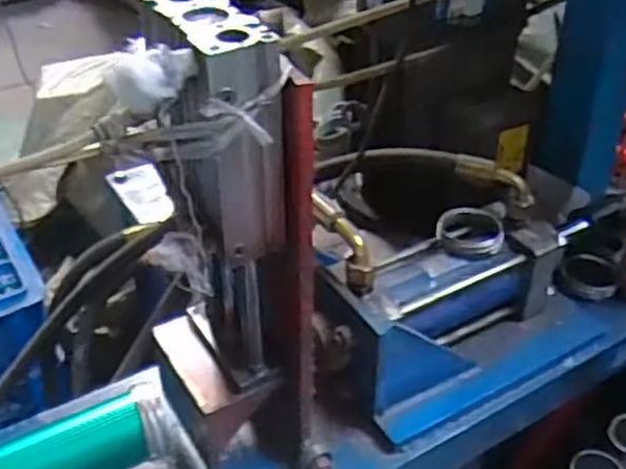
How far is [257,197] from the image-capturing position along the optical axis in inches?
16.46

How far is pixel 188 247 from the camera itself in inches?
16.45

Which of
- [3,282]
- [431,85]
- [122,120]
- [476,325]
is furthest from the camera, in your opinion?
[3,282]

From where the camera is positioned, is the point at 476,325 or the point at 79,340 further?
the point at 79,340

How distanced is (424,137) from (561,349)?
0.28 m

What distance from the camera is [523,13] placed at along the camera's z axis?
2.566 ft

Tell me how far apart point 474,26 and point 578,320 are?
0.31 m

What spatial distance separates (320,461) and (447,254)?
0.689ft

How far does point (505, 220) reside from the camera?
26.12 inches

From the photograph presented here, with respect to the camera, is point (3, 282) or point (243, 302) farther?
point (3, 282)

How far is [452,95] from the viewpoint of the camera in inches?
29.85

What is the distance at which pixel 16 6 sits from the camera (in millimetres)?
2630

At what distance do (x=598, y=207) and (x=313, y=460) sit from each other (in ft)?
1.35

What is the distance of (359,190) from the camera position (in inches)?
36.42

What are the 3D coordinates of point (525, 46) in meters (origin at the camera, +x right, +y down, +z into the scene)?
(0.326, -0.289, 1.109)

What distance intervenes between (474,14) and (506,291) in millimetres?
285

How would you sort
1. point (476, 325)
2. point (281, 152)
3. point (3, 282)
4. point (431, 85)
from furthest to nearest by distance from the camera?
point (3, 282) → point (431, 85) → point (476, 325) → point (281, 152)

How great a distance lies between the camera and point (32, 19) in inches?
99.52

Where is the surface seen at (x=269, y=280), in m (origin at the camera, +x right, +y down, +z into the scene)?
(-0.028, 0.030, 0.467)

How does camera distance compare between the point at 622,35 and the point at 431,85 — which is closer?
the point at 622,35

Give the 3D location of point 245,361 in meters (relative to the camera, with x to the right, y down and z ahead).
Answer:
(-0.046, 0.088, 0.504)

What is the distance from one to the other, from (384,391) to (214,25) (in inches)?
12.84

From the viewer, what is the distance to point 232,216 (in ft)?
1.36
